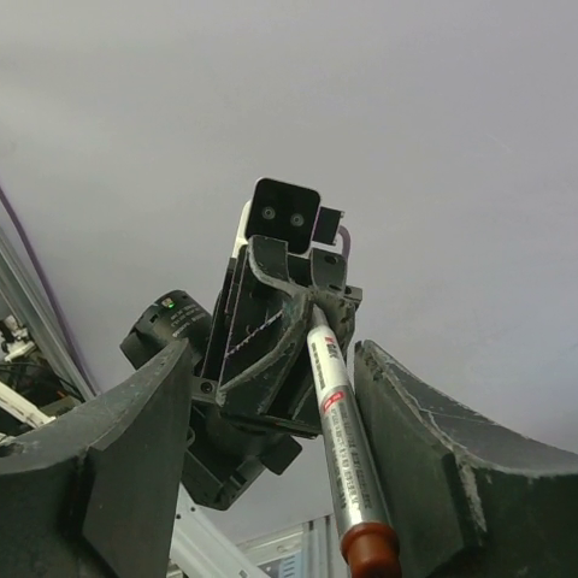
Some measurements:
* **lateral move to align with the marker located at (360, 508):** Right 0.7 in
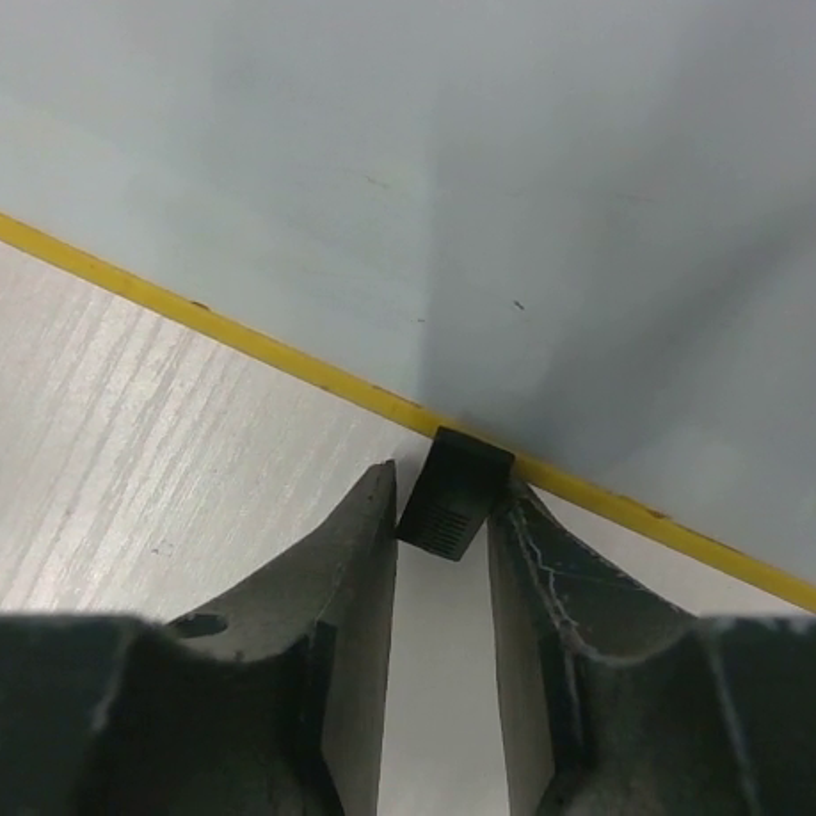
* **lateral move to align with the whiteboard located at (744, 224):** Right 2.1 in
